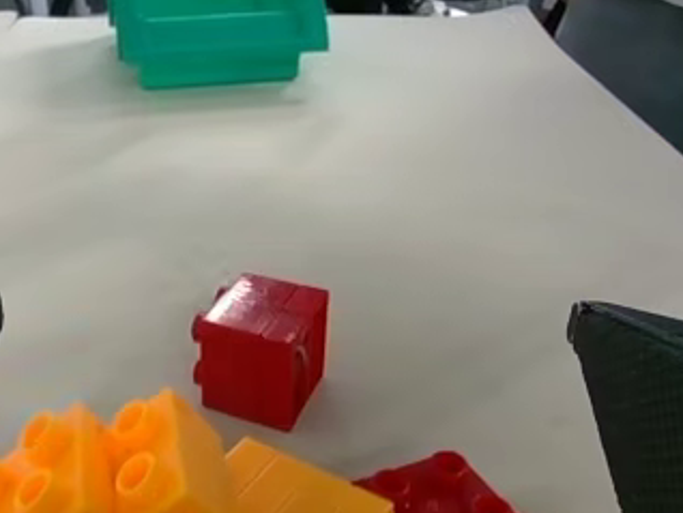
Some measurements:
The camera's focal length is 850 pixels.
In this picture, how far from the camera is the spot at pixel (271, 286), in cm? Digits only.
25.1
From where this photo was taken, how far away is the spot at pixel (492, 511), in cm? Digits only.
19.2
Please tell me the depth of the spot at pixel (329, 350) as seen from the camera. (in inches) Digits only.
11.1
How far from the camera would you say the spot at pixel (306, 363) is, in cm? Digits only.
24.2
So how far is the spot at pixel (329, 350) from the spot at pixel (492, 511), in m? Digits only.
0.100
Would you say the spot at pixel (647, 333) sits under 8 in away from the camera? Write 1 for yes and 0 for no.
1
